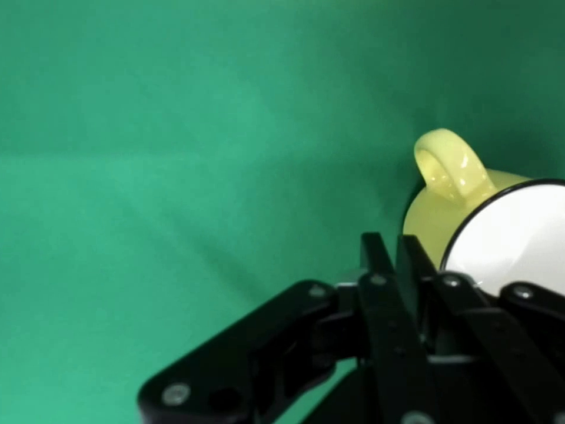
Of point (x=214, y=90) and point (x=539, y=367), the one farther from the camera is point (x=214, y=90).
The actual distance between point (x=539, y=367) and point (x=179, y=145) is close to twenty-three centimetres.
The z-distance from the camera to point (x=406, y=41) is twenty-five centimetres.
